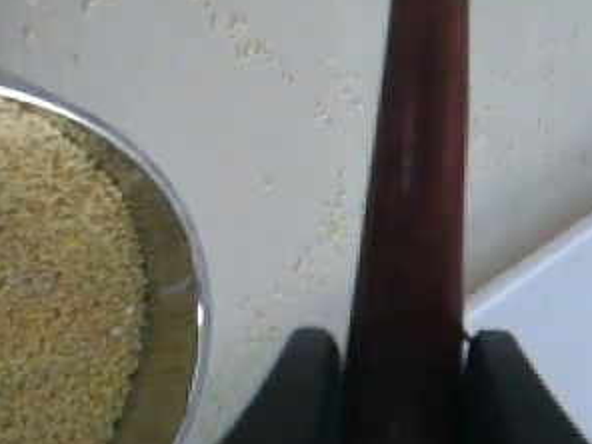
The photo places the white rectangular tray at (x=573, y=303) at a depth of 448 mm.
Comparing the spot at pixel (x=557, y=219) and the spot at pixel (x=171, y=107), the more distant object is the spot at pixel (x=557, y=219).
The distance separating the dark reddish-brown wooden spoon at (x=423, y=63) and the white rectangular tray at (x=573, y=303) is roughly 363 mm.
Depth comparison of the dark reddish-brown wooden spoon at (x=423, y=63) and the spot at pixel (x=585, y=407): the farther is the spot at pixel (x=585, y=407).
